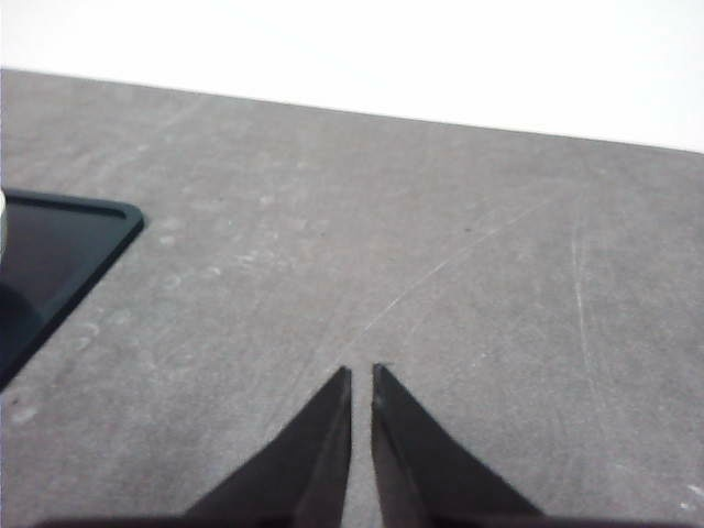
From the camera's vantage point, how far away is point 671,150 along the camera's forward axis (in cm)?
69.0

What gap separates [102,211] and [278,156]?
19.9cm

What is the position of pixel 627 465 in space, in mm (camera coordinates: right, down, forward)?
(138, 106, 260)

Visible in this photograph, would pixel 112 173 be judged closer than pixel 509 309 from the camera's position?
No

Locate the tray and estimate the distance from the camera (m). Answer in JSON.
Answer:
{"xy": [55, 248], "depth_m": 0.364}

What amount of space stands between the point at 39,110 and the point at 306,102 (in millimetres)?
323

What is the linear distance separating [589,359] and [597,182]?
0.317 meters

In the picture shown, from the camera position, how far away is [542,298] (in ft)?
1.236

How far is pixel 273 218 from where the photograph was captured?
43.7cm

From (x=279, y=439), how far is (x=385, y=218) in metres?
0.377

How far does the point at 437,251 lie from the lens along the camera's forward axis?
0.417 meters

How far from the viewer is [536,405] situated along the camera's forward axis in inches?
11.38

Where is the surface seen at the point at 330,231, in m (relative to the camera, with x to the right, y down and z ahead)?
(-0.027, -0.027, 0.428)

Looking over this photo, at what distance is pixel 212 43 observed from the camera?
65.6 cm

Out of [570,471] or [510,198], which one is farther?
[510,198]

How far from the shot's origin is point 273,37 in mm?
646

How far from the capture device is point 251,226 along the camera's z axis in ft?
1.387
